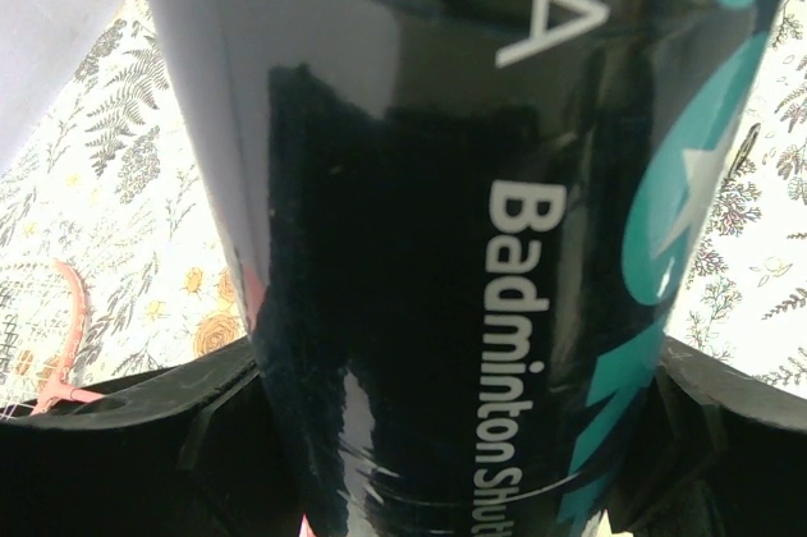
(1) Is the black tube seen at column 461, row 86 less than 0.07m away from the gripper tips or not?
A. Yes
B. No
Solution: B
